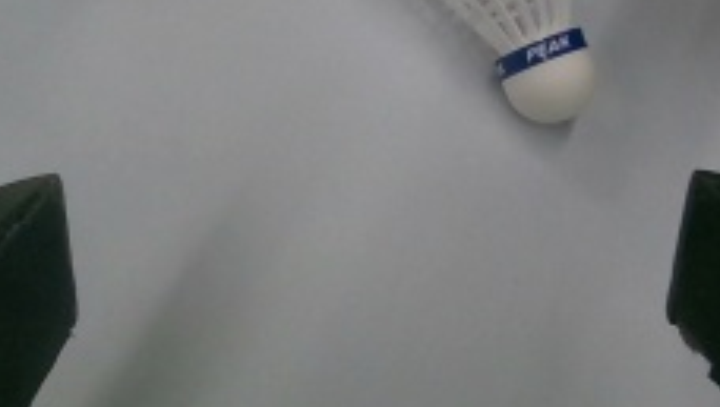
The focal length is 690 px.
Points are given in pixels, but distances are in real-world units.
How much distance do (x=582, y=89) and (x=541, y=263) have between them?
0.05 meters

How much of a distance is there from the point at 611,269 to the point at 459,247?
46mm

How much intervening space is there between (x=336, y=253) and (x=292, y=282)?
14mm

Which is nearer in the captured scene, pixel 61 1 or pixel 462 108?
pixel 61 1

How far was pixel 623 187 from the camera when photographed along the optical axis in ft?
0.70

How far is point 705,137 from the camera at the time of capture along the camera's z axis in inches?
9.15

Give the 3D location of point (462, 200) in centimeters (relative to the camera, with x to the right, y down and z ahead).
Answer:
(2.8, -0.1, 19.3)

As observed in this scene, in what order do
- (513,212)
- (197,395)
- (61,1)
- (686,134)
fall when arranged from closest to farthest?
(197,395)
(61,1)
(513,212)
(686,134)

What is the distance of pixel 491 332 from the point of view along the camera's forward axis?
0.18 metres

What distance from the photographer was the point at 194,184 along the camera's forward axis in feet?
0.55

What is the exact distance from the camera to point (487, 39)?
0.664ft

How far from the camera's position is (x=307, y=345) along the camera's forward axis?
16.3cm

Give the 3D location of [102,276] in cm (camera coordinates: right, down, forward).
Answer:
(-5.9, 1.7, 15.3)

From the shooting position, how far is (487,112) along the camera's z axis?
0.21 metres

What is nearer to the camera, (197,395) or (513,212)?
(197,395)

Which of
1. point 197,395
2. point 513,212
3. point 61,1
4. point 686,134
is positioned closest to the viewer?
point 197,395

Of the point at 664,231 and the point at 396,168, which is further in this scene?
the point at 664,231

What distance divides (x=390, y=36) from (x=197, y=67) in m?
0.06

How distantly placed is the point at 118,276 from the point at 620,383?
13.0cm

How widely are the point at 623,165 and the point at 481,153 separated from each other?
4.8cm

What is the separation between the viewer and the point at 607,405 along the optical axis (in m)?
0.18

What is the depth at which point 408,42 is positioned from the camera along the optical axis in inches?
8.19

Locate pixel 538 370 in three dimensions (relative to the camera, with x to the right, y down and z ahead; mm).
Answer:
(45, 42, 180)
